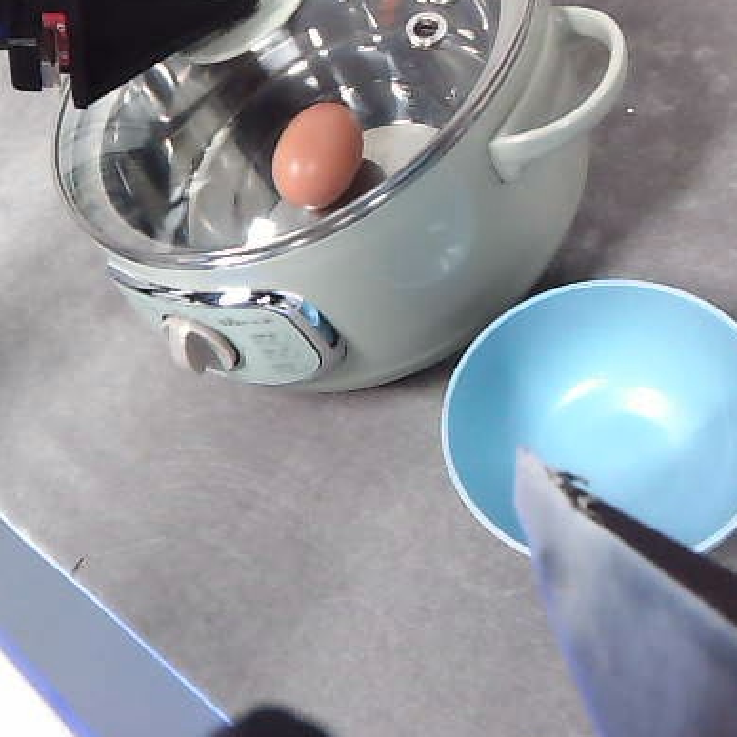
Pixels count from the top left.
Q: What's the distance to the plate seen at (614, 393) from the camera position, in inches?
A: 14.4in
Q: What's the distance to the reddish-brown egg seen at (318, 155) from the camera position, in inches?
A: 16.6in
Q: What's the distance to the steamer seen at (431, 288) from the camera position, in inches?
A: 14.1in
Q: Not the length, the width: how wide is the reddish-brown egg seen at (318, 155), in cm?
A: 4.4cm
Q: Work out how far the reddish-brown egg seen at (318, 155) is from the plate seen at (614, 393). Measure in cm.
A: 17.4cm
